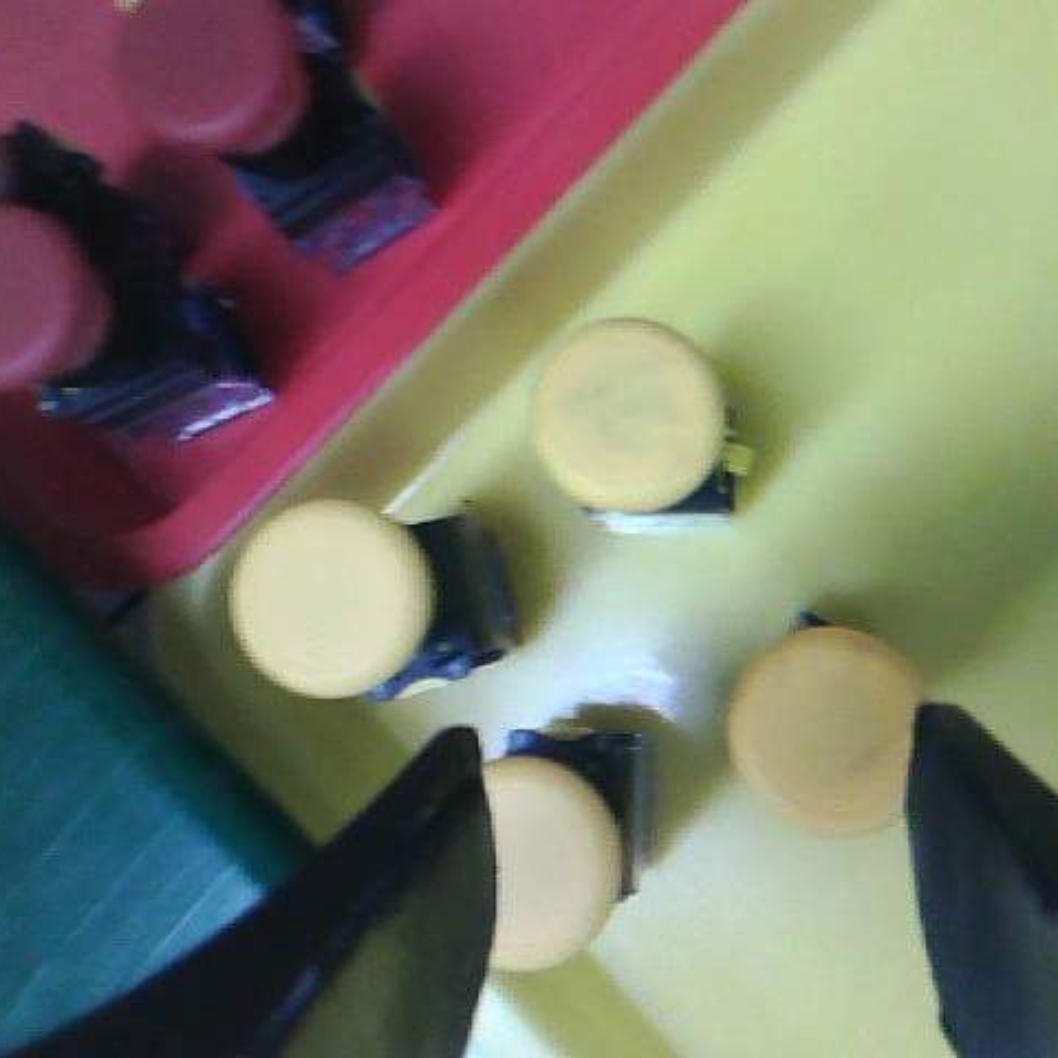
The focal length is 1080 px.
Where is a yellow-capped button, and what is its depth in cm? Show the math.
Pixel: (329, 589)
Edges: (240, 554), (419, 644)
Apparent size = √((419 − 240)² + (644 − 554)²) = 200 px
Real size ≈ 3.8 cm
Distance from the camera = focal length × real size / apparent size = 1080 × 3.8 / 200 = 20.5 cm
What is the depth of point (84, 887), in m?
0.213
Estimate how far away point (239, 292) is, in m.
0.294
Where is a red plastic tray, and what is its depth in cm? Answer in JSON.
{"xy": [505, 93], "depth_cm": 29.3}
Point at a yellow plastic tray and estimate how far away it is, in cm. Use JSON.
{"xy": [1034, 276], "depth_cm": 27.5}
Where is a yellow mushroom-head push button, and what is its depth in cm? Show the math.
Pixel: (823, 704)
Edges: (804, 827), (837, 629)
Apparent size = √((837 − 804)² + (827 − 629)²) = 201 px
Real size ≈ 3.7 cm
Distance from the camera = focal length × real size / apparent size = 1080 × 3.7 / 201 = 19.9 cm
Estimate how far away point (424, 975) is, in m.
0.087
